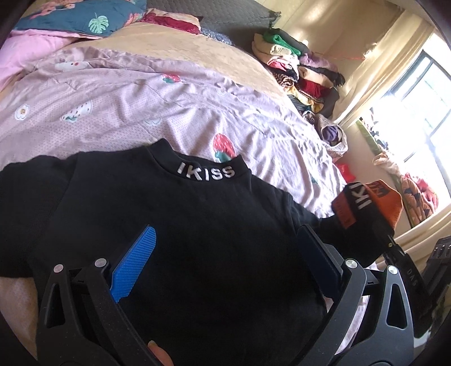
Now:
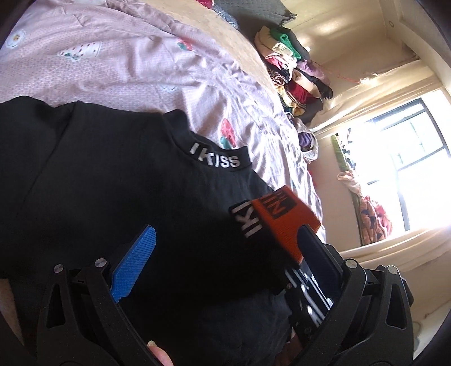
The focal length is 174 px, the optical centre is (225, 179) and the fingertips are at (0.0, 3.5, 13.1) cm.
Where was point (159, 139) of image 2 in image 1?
[146, 167]
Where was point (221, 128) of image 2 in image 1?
[215, 144]
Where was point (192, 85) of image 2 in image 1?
[181, 113]
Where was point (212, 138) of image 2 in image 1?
[203, 155]
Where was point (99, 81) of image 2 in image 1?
[96, 132]
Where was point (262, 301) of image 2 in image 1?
[277, 307]
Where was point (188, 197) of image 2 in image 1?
[179, 210]
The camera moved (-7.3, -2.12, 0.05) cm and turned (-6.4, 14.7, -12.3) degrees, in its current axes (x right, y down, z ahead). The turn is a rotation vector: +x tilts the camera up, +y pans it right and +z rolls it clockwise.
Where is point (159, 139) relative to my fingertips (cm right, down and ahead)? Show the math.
Same point in image 1: (146, 167)
Lens distortion: small
Without the rotation = (146, 167) rotated by (6.4, -14.7, 12.3) degrees = (89, 118)
Shift in x = 89 - 159 = -70 px
Pixels from centre = 89 - 225 = -136 px
Depth = (focal length * move right - pixels from centre * move ahead) / shift = (174 * (-7.3) - (-136) * 0.05) / (-70) = (-1270.2 - (-6.8)) / (-70) = -1263.4 / (-70) = 18.0 cm
Right of the camera: about -7.3 cm
Down from the camera: about -4.4 cm
From the fingertips = (right, down, depth) - fingertips = (-7.3, -4.4, 18.0) - (0.0, 3.5, 13.1) = (-7.3, -7.9, 4.9) cm
If I closed now, would that point be between the fingertips? no
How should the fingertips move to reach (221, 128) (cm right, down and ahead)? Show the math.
Same point in image 1: (215, 144)
Lens distortion: small
Without the rotation = (215, 144) rotated by (6.4, -14.7, 12.3) degrees = (178, 115)
Shift in x = 178 - 221 = -43 px
Pixels from centre = 178 - 225 = -47 px
Depth = (focal length * move right - pixels from centre * move ahead) / shift = (174 * (-7.3) - (-47) * 0.05) / (-43) = (-1270.2 - (-2.35)) / (-43) = -1267.85 / (-43) = 29.5 cm
Right of the camera: about -0.6 cm
Down from the camera: about -8.9 cm
From the fingertips = (right, down, depth) - fingertips = (-0.6, -8.9, 29.5) - (0.0, 3.5, 13.1) = (-0.6, -12.4, 16.4) cm
If I closed now, would that point be between the fingertips? no
